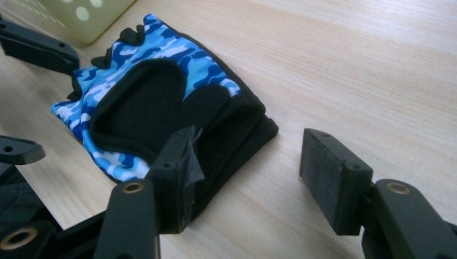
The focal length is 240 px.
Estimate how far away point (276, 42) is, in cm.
15.2
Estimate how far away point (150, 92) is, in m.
0.11
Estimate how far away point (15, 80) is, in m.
0.20
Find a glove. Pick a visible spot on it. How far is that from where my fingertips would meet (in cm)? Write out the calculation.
Where the fingertips would meet: at (246, 143), depth ≈ 11.2 cm
Glove: at (158, 89), depth ≈ 11.0 cm
Ahead = object depth − fingertip depth = 11.0 − 11.2 = -0.2 cm
Right of the fingertips ≈ -4.1 cm
Down from the fingertips ≈ -2.6 cm
Straight-line distance = √(ahead² + right² + down²) = √((-0.2)² + (-4.1)² + (-2.6)²) = 4.9 cm
